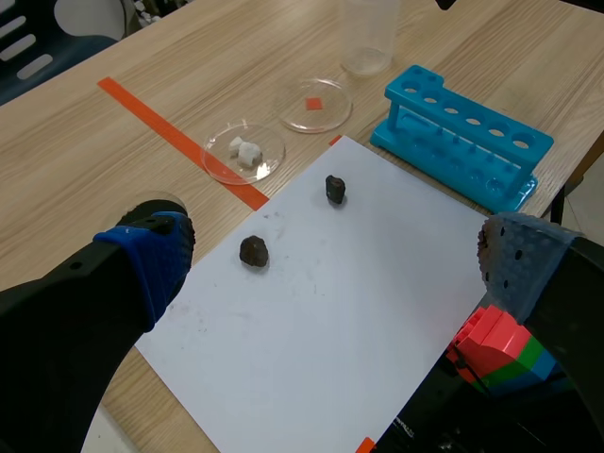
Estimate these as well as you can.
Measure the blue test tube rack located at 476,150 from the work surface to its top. 7.5 centimetres
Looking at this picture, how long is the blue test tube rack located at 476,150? 16.6 centimetres
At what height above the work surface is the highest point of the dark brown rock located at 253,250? 2.0 centimetres
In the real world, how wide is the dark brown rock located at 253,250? 2.5 centimetres
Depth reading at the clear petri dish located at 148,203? 38.4 centimetres
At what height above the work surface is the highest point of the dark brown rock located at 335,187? 2.7 centimetres
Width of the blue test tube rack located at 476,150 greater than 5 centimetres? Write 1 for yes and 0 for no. 1
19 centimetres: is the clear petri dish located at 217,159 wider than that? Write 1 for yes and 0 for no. 0
